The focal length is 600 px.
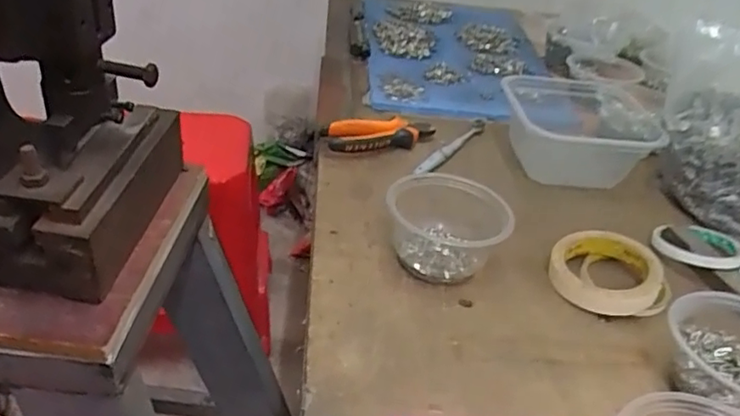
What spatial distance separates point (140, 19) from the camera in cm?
142.0

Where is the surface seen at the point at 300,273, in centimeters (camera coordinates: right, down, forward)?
(-18.1, 17.2, 157.3)

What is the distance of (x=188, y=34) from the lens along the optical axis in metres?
1.32

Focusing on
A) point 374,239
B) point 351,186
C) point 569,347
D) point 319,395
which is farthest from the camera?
point 351,186

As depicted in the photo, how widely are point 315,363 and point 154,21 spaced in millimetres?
1164

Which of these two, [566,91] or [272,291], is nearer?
[566,91]

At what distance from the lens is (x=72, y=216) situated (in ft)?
1.64

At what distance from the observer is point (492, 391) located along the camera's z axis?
1.496ft

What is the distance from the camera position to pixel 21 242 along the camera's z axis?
0.50 meters

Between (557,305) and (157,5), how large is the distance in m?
1.15

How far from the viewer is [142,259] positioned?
59.1cm

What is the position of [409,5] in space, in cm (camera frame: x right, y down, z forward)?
(7.6, -38.9, 115.6)

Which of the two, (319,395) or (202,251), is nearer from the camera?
(319,395)

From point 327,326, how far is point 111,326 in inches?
7.46

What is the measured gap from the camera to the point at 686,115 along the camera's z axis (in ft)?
2.32

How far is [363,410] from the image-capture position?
17.14 inches

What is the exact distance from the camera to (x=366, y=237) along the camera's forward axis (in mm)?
594

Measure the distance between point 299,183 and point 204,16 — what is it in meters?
0.60

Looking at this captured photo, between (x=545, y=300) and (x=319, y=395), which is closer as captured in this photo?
(x=319, y=395)

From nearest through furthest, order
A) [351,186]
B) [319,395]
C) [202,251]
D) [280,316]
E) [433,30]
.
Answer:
[319,395]
[351,186]
[202,251]
[433,30]
[280,316]

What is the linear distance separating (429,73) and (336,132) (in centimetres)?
26.5

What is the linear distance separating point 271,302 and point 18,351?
0.94 meters

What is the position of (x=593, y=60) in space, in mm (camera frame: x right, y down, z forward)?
(365, -240, 982)
